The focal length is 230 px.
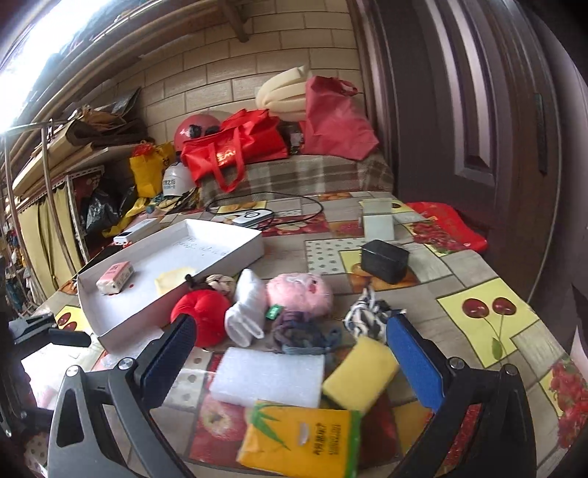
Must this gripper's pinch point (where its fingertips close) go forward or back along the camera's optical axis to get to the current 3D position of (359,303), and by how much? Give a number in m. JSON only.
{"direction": "forward", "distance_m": 0.074}

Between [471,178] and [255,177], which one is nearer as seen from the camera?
[471,178]

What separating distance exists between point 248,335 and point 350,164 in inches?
26.55

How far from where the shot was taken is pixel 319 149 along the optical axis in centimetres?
74.3

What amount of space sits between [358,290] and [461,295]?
0.460 ft

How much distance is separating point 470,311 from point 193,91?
4.467ft

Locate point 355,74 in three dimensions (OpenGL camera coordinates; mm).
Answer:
(326, 884, -856)

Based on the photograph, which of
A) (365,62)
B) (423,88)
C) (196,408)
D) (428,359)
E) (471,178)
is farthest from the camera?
(365,62)

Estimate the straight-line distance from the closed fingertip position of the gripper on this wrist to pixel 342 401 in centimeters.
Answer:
7.8

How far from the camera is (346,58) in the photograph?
819 mm

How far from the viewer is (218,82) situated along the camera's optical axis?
89.0 centimetres

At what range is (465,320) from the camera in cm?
18.8

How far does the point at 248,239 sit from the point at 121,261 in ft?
0.936

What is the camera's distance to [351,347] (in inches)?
7.72

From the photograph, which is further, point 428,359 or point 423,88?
point 423,88

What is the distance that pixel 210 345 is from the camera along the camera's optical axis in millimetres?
200

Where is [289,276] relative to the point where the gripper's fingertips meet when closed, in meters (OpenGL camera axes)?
(-0.003, 0.007, -0.118)

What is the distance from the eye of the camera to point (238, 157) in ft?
2.335

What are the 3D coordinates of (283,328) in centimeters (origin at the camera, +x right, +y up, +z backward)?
(-0.7, -7.1, -19.6)

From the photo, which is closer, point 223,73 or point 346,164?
point 346,164

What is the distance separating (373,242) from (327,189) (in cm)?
49.4

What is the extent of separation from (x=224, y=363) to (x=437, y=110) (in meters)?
0.958

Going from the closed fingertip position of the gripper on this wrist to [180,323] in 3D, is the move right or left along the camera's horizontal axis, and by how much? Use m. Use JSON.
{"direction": "left", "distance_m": 0.053}

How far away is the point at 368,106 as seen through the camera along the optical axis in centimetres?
80.2

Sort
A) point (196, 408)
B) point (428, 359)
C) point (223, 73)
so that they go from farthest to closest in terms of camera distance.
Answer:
point (223, 73) > point (196, 408) > point (428, 359)

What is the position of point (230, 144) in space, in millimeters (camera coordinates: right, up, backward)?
(-219, 376, -733)

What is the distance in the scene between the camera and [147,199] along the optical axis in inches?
36.49
